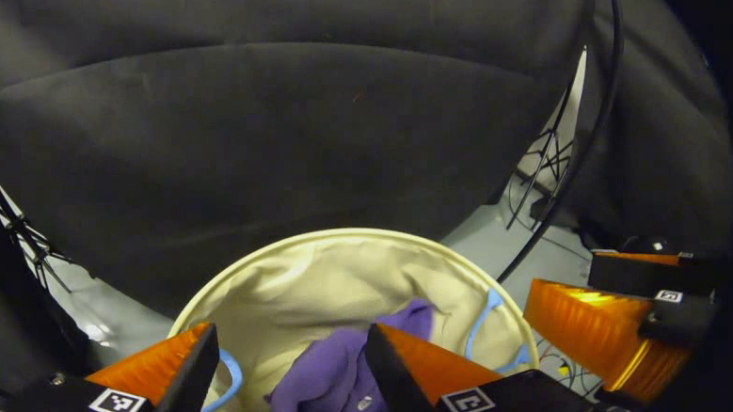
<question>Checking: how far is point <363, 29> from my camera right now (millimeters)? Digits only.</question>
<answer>354</answer>
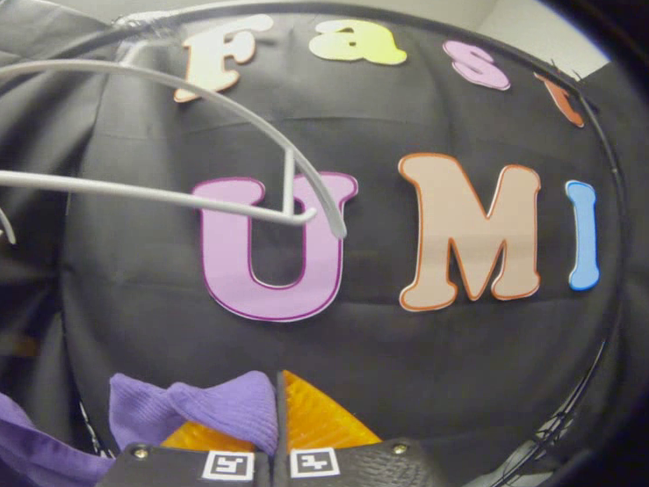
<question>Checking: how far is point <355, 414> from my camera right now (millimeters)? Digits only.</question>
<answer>418</answer>
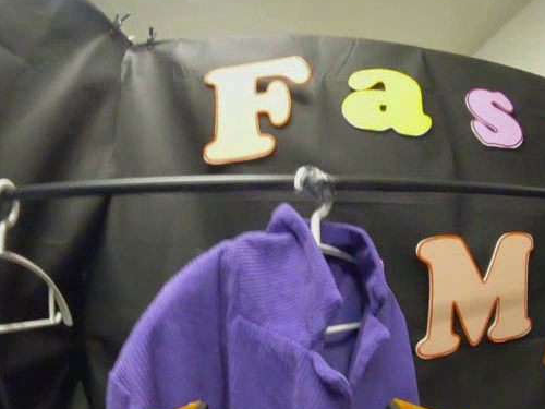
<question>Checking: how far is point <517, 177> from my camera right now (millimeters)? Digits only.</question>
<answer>733</answer>
